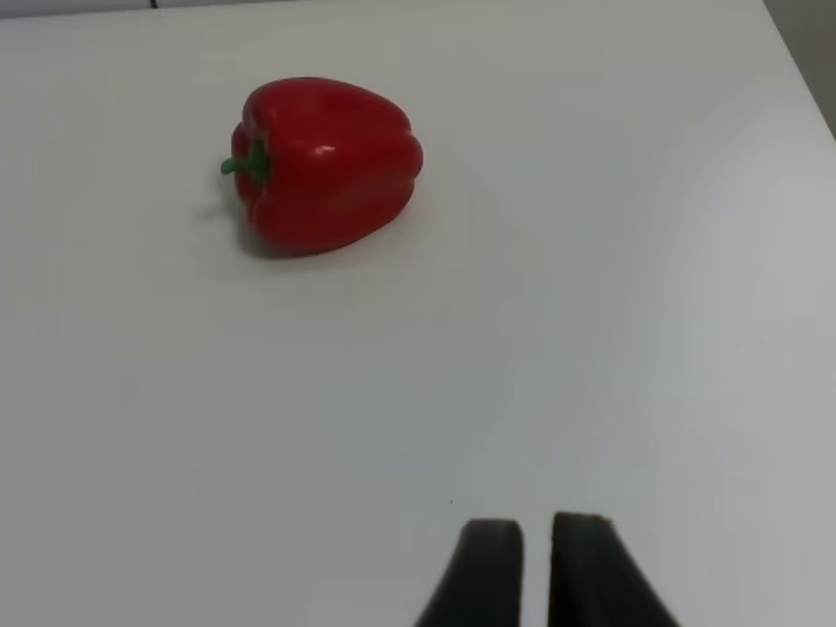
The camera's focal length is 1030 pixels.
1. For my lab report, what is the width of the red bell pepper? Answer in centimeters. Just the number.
9.1
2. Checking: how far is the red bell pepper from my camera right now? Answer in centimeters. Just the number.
48.3
